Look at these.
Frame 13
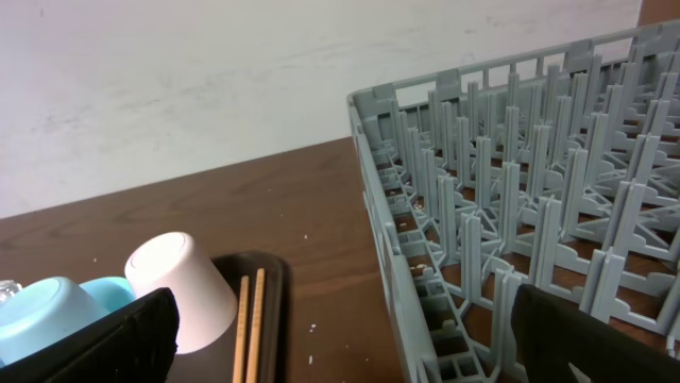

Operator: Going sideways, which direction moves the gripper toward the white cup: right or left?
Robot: left
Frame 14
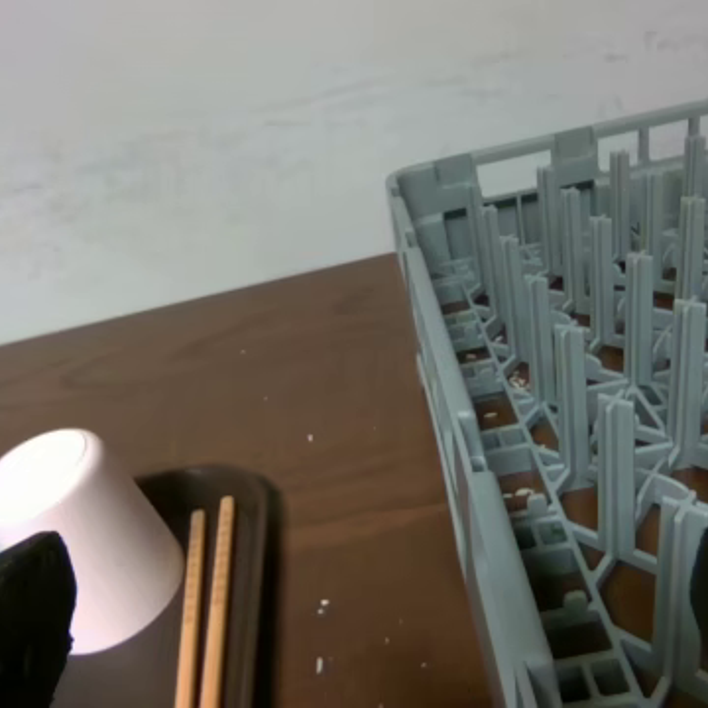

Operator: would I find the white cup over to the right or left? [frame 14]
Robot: left
